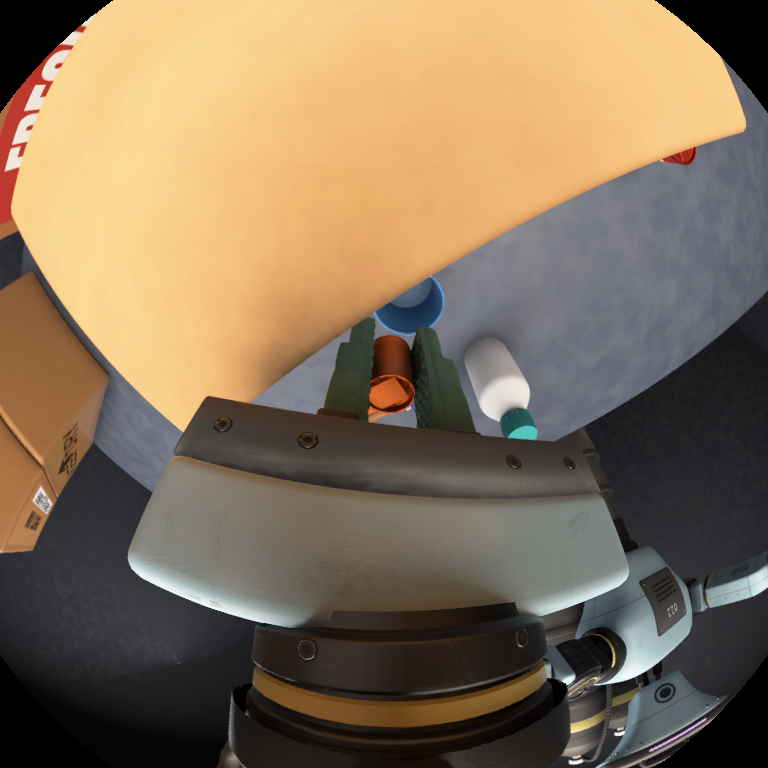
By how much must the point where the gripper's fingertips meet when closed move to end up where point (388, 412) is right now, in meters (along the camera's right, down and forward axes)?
(-0.003, 0.039, -0.015)

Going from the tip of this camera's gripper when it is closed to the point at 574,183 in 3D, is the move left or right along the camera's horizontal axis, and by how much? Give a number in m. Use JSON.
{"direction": "right", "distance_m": 0.051}

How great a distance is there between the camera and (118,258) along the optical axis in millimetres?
68

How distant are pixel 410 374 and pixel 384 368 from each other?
0.014m

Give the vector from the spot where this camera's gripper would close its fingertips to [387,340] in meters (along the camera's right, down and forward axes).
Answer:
(-0.003, 0.002, -0.005)

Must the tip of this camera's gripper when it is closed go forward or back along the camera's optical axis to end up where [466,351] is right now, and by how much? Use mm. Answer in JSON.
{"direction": "forward", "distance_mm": 170}

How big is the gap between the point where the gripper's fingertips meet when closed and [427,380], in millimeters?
48

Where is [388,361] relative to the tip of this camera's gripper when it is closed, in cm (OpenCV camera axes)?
(-0.3, 1.5, -2.0)

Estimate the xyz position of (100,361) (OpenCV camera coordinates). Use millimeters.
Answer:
(-529, -42, 338)

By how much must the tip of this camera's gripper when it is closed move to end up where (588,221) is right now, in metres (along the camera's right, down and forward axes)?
(0.215, -0.150, 0.062)

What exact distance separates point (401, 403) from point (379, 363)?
0.022 meters

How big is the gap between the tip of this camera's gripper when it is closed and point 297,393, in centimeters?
24.9

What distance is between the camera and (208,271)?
0.247 feet

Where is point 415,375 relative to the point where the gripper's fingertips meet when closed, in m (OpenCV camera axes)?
(0.010, 0.021, -0.017)

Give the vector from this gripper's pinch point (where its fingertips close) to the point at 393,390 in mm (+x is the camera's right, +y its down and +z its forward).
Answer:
(-1, 28, -22)

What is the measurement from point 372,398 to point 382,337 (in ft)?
0.116

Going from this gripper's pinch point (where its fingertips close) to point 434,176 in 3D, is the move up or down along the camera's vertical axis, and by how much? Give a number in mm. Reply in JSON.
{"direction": "up", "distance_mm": 29}

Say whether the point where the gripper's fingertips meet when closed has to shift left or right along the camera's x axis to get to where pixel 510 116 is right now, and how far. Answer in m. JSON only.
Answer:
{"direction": "right", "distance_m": 0.029}

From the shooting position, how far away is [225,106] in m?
0.043

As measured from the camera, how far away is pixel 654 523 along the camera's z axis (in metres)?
0.851
